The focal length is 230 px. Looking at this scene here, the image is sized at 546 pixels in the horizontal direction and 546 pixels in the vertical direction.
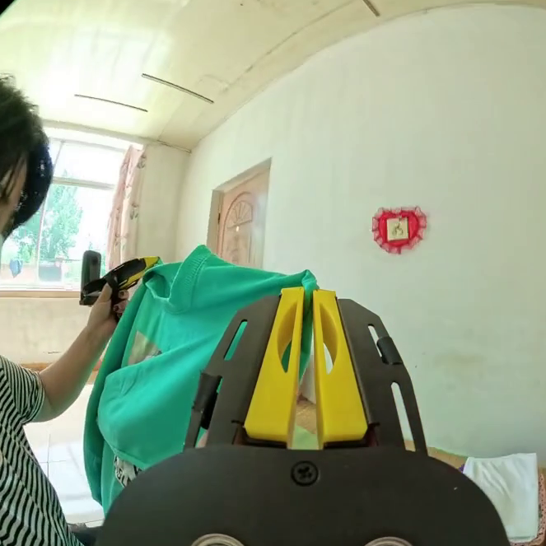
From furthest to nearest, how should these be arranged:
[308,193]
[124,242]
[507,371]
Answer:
[124,242]
[308,193]
[507,371]

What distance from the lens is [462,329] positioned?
2.598 feet

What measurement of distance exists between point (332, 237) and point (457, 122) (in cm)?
100.4

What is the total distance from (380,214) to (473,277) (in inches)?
23.08

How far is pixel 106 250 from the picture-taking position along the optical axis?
9.518 feet

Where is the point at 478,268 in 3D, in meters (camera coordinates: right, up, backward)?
(0.900, 0.046, -0.763)

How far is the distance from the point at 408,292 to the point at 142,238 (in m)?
3.504

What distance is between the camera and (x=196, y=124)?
2.857m

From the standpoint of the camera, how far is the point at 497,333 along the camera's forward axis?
0.662 meters

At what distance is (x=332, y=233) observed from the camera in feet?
4.553

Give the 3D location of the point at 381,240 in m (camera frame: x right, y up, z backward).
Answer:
(0.577, 0.182, -1.144)

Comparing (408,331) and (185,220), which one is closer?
(408,331)

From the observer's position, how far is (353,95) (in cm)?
130.8

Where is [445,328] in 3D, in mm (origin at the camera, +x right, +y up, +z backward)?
(797, -243, -851)

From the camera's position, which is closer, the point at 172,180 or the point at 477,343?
the point at 477,343

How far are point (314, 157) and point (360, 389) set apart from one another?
1737mm

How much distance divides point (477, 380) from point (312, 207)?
1402 mm

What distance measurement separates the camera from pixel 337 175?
138.5cm

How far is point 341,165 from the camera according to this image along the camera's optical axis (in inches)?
53.78

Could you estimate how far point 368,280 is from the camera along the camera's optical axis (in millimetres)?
1188

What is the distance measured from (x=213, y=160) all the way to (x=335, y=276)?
2367mm

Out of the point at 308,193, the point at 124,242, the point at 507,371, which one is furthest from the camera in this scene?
the point at 124,242

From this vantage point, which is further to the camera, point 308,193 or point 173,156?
point 173,156
